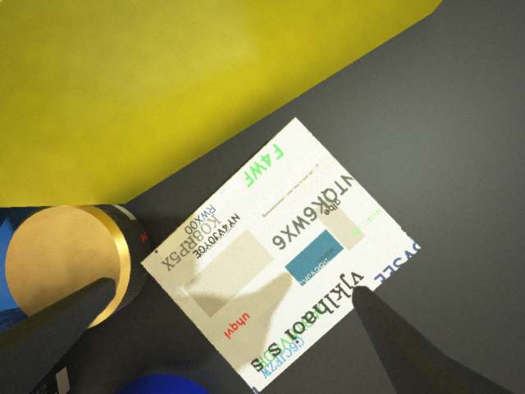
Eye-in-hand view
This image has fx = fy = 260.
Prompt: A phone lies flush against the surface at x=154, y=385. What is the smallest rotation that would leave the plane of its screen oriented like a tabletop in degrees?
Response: 90 degrees.

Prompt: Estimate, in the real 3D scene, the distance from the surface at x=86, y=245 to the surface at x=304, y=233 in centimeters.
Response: 13.6 centimeters.

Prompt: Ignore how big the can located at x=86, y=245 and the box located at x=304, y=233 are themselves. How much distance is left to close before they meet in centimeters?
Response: 1.1 centimeters.

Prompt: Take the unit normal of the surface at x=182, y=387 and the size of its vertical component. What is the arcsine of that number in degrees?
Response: 0 degrees.

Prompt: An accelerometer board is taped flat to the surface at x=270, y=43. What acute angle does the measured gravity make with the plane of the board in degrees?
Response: 0 degrees.

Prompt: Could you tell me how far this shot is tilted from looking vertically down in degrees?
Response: 4 degrees.

